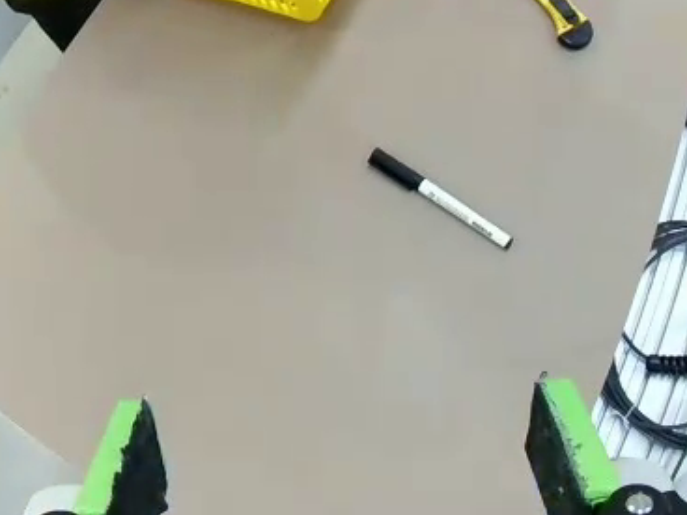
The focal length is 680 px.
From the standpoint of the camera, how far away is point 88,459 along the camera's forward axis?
0.516 meters

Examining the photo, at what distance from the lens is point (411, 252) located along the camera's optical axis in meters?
0.537

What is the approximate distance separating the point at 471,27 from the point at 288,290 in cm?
29.5

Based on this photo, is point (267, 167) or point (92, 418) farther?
point (267, 167)

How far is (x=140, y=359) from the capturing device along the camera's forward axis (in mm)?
537

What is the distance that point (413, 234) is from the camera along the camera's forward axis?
1.778ft

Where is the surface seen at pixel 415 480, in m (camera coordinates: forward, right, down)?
(0.484, 0.054, 0.166)

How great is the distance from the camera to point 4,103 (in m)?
1.736

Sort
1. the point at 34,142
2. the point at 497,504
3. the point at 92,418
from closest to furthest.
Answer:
the point at 497,504 < the point at 92,418 < the point at 34,142

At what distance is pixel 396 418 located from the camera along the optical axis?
50.0cm

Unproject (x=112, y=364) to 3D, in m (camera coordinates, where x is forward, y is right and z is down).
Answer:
(0.539, -0.191, 0.092)

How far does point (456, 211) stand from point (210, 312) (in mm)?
215

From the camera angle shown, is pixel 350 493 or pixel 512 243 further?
pixel 512 243

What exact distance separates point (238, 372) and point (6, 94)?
161.1 cm

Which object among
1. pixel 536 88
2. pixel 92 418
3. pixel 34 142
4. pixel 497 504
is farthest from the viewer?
pixel 34 142

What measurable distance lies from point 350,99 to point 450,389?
0.264m

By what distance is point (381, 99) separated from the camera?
22.93 inches

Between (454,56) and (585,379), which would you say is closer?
(585,379)

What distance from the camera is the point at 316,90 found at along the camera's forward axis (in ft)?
1.945

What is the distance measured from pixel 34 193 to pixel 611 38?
56.6 cm

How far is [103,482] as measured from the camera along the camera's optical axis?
10.9 centimetres

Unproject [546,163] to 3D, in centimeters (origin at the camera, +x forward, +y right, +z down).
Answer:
(54.6, 17.0, -7.7)

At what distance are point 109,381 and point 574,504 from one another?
19.27 inches
